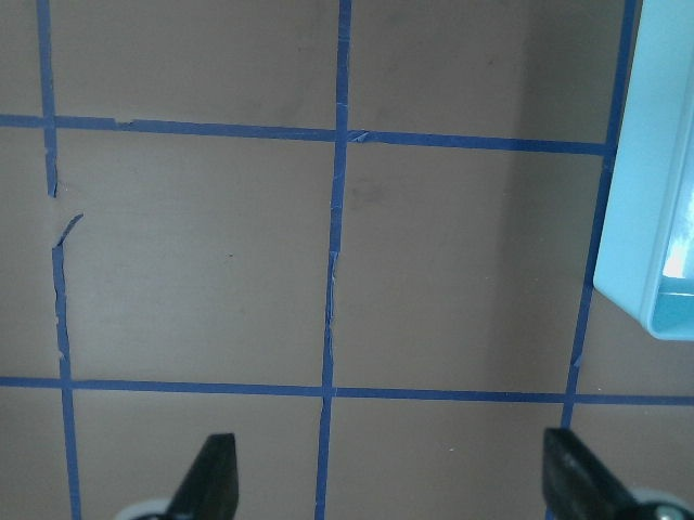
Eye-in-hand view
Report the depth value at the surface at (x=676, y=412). That's 50.6 centimetres.
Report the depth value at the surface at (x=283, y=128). That's 43.1 centimetres.
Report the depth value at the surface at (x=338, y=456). That's 50.4 centimetres.
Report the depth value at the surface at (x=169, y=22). That's 40.9 centimetres.
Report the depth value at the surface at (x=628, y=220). That's 41.5 centimetres.
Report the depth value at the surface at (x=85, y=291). That's 45.7 centimetres.
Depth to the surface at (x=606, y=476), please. It's about 11.6 centimetres away.
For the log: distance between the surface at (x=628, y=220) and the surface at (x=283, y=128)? Somewhere around 29.8 centimetres.
